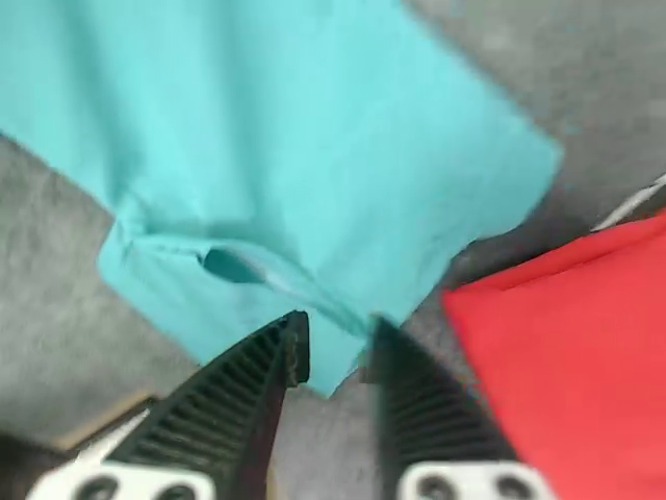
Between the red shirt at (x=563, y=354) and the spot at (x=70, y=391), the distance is 0.255 m.
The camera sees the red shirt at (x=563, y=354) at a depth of 0.221 m.
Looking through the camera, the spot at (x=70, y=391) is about 0.255 m away.
